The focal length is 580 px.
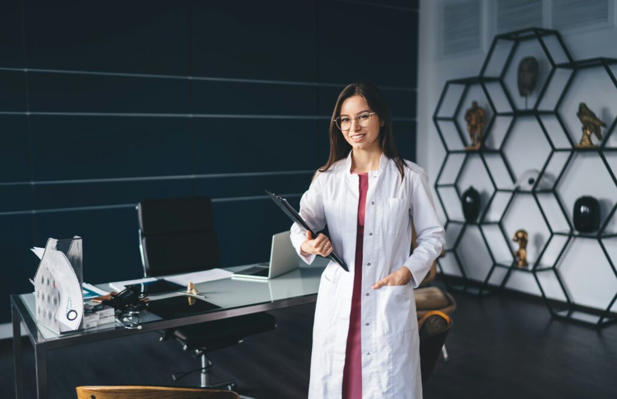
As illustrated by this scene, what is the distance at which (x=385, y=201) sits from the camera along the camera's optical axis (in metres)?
1.80

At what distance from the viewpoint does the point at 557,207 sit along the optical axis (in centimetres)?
475

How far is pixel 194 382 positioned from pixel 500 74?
3699mm

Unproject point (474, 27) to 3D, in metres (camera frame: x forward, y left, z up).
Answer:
(5.40, -1.55, 1.60)

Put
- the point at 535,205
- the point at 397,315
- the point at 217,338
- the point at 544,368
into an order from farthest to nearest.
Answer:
the point at 535,205, the point at 544,368, the point at 217,338, the point at 397,315

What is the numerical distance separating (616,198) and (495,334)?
1.37 m

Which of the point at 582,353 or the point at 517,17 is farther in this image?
the point at 517,17

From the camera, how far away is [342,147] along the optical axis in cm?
195

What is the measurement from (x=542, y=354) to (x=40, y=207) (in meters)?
3.56

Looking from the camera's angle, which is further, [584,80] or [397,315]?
[584,80]

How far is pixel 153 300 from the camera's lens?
238 centimetres

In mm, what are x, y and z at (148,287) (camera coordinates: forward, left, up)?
(2625, 722, -395)

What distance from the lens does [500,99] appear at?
520 cm

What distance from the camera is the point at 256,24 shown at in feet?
16.4

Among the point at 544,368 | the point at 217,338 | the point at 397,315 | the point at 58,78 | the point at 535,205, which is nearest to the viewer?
the point at 397,315

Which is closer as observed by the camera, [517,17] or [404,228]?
[404,228]

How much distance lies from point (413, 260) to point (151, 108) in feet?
10.9

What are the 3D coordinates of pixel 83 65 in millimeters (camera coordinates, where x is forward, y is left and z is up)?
(4250, 1646, 982)

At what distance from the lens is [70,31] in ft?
13.7

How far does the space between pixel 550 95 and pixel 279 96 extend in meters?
2.28

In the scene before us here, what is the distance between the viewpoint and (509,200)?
510 centimetres

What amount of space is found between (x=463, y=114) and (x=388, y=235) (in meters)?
4.10

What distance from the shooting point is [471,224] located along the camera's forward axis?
211 inches
